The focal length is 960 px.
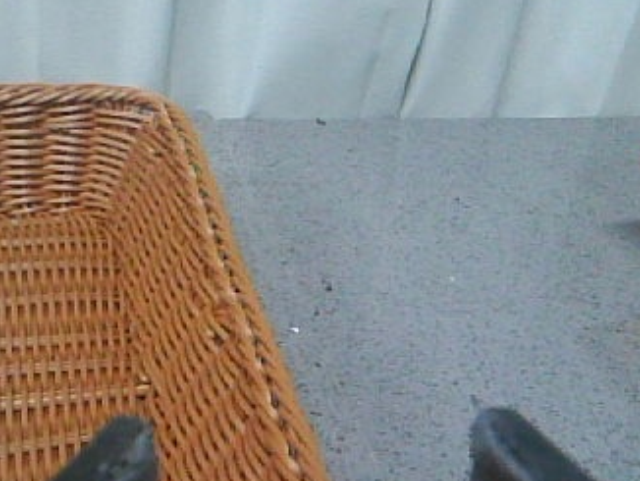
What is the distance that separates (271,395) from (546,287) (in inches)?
9.80

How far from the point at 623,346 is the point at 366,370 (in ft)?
0.46

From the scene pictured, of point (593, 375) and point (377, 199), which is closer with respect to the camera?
point (593, 375)

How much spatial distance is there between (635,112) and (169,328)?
1.588ft

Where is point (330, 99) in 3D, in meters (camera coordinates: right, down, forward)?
(0.007, -0.094, 0.645)

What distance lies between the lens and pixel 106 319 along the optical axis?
42.4cm

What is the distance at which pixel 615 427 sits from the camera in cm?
44.1

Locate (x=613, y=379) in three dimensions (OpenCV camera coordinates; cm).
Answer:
(14.1, 6.7, 46.9)

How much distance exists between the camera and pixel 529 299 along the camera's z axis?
516mm

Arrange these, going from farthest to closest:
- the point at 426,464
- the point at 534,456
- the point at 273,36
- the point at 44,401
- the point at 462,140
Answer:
the point at 462,140
the point at 273,36
the point at 426,464
the point at 44,401
the point at 534,456

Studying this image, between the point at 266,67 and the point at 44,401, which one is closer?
the point at 44,401

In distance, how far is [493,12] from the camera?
25.37 inches

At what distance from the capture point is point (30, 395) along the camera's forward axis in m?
0.38

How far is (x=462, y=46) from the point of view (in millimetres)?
651

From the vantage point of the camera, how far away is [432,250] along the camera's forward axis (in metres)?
0.54

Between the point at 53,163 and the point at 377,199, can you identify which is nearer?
the point at 53,163

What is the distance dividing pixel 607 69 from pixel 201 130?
1.000 ft

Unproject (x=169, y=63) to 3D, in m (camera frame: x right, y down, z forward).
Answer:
(-0.096, -0.112, 0.616)

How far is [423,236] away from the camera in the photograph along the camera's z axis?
55.1cm

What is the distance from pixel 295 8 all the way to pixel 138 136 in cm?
16.3

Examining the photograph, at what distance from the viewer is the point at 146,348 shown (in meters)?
0.40

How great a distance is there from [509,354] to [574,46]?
31.1 cm

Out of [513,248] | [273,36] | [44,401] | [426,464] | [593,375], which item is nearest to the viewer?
[44,401]
